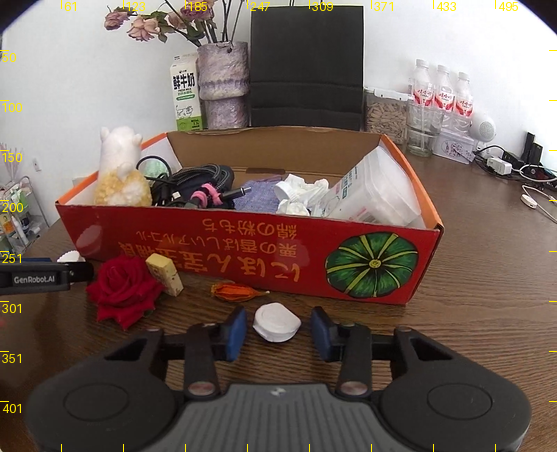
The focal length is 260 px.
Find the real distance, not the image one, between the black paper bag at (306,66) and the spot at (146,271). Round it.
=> ~21 in
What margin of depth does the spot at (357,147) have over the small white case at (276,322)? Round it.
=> ~6 in
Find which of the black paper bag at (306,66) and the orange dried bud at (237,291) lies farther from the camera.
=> the black paper bag
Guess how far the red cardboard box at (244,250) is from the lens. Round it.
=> ~7 in
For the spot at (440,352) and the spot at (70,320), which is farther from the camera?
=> the spot at (70,320)
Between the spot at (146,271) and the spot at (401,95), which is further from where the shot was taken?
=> the spot at (401,95)
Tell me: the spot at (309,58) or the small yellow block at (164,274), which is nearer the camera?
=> the small yellow block at (164,274)
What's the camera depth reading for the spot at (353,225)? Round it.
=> ~5 in
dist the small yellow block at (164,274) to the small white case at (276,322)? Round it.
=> ~3 in
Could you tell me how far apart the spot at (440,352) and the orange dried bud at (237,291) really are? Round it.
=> ~5 in
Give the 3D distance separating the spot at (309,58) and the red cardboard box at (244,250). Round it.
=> ~20 in
